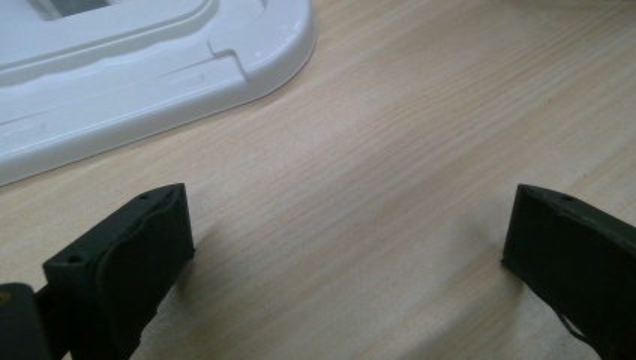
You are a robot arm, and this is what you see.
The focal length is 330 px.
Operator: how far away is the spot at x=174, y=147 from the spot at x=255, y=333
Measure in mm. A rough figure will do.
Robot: approximately 67 millimetres
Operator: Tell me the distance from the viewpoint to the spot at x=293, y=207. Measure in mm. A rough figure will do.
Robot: approximately 103 millimetres
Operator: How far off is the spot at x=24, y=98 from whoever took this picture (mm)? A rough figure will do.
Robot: approximately 114 millimetres
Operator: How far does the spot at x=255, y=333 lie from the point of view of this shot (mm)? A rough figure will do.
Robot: approximately 87 millimetres
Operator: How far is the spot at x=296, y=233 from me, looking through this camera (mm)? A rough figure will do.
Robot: approximately 99 millimetres
